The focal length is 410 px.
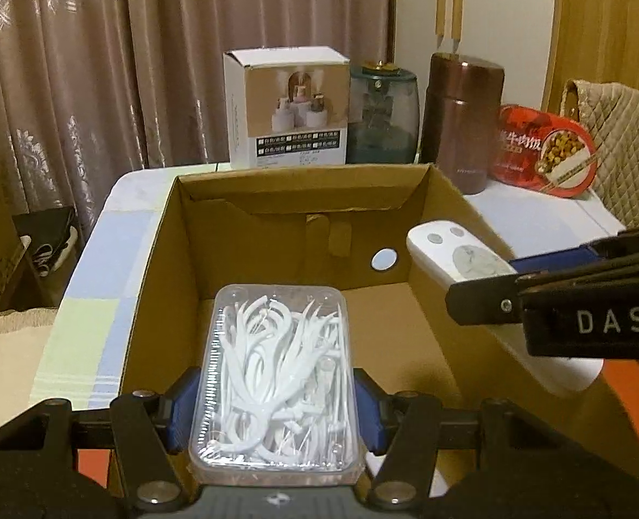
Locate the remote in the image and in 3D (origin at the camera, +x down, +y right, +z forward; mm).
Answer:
(457, 258), at (-1, 66, 187)

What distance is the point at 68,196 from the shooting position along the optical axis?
1409mm

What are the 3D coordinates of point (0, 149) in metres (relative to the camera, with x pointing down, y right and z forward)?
(-0.451, -1.218, 1.173)

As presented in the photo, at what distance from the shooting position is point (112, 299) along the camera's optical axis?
363 millimetres

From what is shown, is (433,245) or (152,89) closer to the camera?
(433,245)

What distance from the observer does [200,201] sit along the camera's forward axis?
31.0cm

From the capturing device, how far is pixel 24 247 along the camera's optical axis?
0.991 meters

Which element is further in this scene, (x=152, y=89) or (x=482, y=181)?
(x=152, y=89)

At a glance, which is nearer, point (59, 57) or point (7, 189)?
point (59, 57)

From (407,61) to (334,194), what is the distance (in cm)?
109.4

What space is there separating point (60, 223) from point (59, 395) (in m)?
1.281

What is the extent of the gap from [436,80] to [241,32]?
37.70 inches

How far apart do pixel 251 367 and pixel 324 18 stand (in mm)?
1355

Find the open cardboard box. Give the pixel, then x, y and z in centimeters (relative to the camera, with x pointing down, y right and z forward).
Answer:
(299,193), at (-5.2, -1.5, 32.0)

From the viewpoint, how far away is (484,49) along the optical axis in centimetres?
80.1

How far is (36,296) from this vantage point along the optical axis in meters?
1.058

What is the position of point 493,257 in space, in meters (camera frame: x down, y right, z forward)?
(-0.002, 0.088, 0.191)

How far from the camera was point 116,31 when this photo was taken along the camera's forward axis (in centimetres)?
105.9

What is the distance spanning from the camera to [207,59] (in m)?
1.221
